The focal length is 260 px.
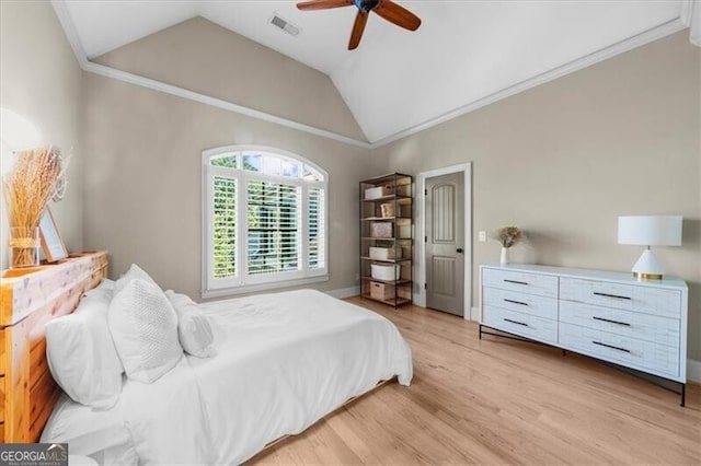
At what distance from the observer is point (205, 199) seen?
3332 mm

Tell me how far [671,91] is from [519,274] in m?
1.96

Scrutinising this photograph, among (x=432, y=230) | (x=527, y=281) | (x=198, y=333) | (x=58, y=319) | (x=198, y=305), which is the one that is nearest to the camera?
(x=58, y=319)

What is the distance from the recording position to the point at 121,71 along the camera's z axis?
2828mm

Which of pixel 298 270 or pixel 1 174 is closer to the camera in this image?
pixel 1 174

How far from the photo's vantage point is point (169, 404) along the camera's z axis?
1.17 meters

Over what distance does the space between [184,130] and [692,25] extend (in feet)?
16.0

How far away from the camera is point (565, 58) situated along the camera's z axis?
106 inches

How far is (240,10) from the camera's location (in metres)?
3.17

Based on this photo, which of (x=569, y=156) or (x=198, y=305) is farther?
(x=569, y=156)

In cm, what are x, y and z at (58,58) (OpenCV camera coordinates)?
(-227, -136, 203)

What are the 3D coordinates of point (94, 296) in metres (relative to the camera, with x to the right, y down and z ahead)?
(-1.54, 0.39, 1.57)

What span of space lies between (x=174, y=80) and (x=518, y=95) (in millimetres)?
4150

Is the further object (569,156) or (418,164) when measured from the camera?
(418,164)

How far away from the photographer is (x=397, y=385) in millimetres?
2090

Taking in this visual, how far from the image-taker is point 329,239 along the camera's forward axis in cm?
450

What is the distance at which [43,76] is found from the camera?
176cm

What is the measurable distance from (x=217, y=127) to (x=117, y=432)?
10.9ft

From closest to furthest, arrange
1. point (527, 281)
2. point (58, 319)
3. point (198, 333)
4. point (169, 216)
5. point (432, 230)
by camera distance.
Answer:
point (58, 319) → point (198, 333) → point (527, 281) → point (169, 216) → point (432, 230)

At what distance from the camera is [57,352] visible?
3.43ft

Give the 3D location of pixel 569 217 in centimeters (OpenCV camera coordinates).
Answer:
(232, -17, 277)

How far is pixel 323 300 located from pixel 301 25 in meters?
3.47

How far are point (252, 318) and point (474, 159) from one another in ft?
11.0
